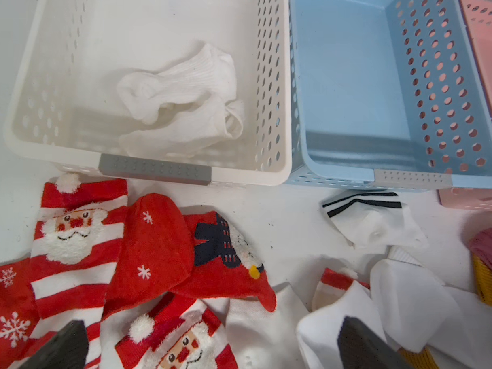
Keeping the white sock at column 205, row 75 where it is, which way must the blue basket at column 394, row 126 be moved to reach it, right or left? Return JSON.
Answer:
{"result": "left"}
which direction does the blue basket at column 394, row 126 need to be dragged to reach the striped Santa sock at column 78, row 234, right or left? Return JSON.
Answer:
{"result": "left"}
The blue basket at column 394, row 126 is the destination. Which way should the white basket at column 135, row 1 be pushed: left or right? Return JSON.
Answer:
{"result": "right"}
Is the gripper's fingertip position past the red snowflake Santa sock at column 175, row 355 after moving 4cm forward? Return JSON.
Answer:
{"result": false}
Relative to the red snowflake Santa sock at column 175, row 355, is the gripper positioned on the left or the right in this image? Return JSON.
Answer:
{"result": "right"}
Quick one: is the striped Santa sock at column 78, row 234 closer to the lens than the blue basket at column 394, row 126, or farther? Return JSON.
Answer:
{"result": "closer"}
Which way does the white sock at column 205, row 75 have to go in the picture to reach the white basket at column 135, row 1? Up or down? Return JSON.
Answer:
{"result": "up"}
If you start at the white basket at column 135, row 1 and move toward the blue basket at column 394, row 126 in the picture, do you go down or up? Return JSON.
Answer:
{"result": "down"}
